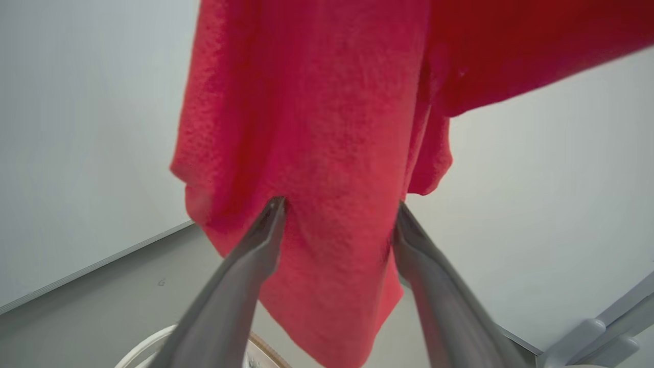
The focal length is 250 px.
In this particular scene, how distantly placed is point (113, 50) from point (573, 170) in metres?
0.824

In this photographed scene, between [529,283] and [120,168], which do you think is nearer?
[120,168]

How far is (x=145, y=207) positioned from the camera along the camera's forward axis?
55.2 cm

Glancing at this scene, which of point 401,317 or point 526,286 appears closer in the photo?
point 526,286

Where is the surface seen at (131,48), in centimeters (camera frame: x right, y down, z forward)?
(-32.2, -22.5, 39.8)

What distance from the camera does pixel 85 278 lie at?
56.2cm

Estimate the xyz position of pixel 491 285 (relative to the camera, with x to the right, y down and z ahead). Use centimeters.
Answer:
(40.2, 24.6, 59.7)

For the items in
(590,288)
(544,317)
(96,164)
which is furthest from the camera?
(544,317)

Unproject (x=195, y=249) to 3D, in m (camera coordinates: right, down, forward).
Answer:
(-0.369, 0.186, 0.706)

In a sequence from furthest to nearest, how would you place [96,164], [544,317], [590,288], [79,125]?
1. [544,317]
2. [590,288]
3. [96,164]
4. [79,125]

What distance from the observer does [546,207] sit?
19.34 inches

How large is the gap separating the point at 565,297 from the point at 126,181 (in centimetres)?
95.5

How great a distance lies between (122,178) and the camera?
48.4 centimetres

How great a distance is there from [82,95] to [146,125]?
0.361 ft

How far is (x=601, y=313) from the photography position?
49.0 cm

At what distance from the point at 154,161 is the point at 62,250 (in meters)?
0.230

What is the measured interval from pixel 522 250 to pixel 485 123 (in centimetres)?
29.1

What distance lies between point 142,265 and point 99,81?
456 millimetres

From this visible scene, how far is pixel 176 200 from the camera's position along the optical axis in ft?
2.004

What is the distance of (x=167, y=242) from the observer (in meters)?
0.701

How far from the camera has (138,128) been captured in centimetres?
46.6

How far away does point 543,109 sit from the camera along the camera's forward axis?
0.445 meters

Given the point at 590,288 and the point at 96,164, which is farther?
the point at 590,288
